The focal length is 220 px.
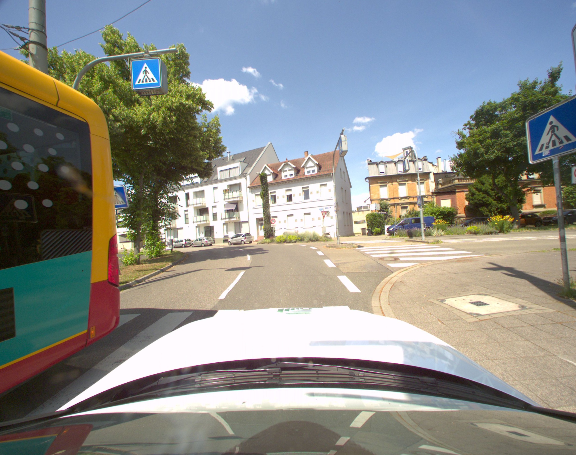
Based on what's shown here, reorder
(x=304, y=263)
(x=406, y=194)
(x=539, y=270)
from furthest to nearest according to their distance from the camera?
(x=406, y=194) → (x=304, y=263) → (x=539, y=270)

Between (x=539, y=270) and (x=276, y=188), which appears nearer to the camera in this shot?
(x=539, y=270)

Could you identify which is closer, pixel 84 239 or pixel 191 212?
pixel 84 239

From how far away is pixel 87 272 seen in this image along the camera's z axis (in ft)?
7.50

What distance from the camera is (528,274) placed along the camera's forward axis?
4.74m

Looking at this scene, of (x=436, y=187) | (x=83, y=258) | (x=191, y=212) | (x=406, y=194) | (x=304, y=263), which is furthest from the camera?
(x=191, y=212)

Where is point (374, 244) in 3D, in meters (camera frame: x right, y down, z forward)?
(5.43, 1.17, 14.13)

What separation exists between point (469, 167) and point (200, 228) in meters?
37.8

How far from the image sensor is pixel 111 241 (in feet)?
8.38

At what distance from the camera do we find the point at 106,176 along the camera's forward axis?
255cm

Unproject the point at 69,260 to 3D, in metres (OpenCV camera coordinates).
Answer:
(-2.20, 0.34, 2.13)

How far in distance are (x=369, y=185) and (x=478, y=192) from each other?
12923 millimetres

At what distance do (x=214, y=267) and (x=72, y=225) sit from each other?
276 inches

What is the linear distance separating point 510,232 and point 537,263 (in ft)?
49.8

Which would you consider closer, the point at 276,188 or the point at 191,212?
the point at 276,188

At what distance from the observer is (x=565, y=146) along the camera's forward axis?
130 inches

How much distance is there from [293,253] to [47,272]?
10.2 m

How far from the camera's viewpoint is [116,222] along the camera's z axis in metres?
2.65

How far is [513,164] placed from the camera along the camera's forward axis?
17.3 meters

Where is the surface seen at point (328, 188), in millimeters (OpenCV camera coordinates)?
(4869, -4907, 28646)

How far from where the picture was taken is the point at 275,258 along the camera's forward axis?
10.3 metres

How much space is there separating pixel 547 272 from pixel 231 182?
34945mm

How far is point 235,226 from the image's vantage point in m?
35.1
